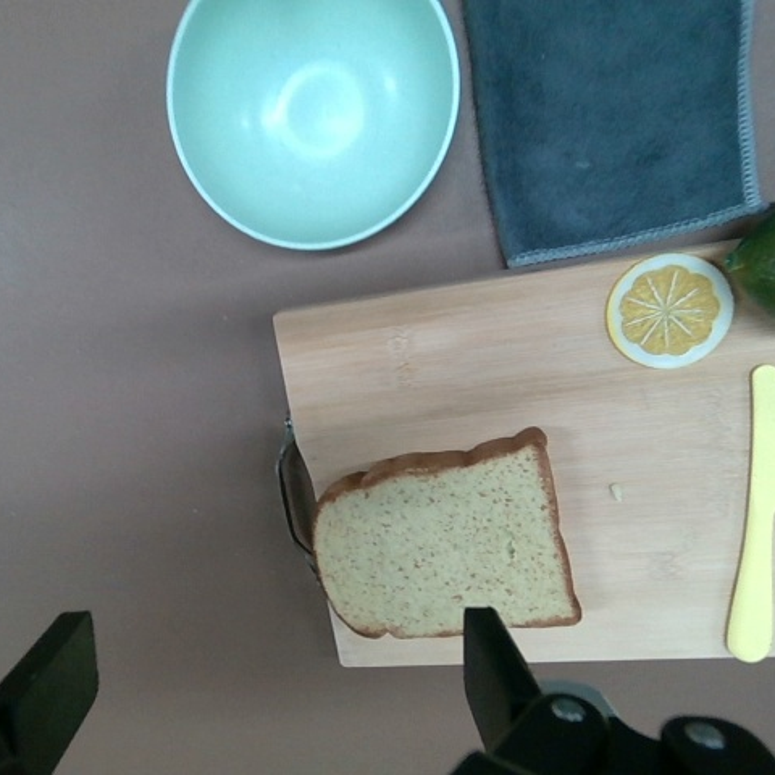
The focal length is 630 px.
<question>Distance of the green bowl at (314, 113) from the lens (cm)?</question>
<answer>31.9cm</answer>
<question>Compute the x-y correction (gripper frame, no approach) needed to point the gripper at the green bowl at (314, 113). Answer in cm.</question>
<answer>0.8cm to the right, then 18.2cm up</answer>
